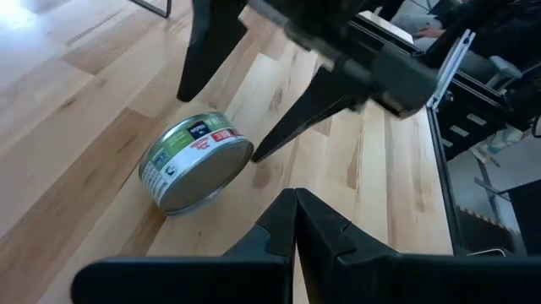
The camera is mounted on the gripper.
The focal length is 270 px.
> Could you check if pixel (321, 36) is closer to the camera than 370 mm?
yes
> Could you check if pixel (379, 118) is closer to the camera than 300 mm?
no
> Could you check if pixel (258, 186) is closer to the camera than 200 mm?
no
